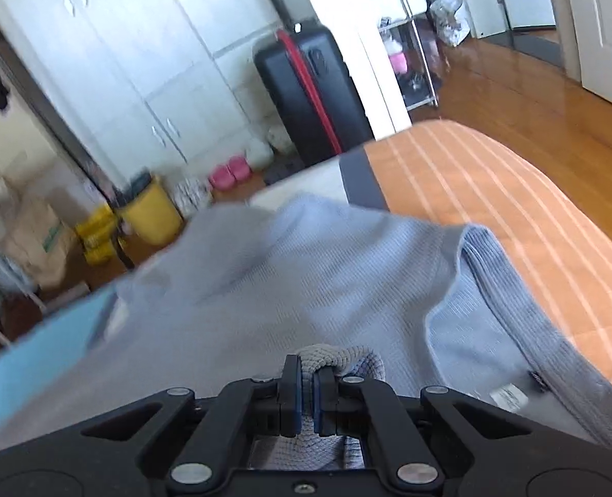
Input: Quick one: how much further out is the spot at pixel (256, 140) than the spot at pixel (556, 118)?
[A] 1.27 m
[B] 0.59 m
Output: B
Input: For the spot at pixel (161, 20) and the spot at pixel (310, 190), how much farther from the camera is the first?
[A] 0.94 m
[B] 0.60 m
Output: A
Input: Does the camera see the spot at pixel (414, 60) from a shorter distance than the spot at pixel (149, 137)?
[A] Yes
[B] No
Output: A
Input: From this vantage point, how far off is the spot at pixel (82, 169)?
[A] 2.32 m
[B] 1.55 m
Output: B
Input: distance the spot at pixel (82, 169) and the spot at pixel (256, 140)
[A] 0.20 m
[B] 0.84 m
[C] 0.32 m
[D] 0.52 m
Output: B
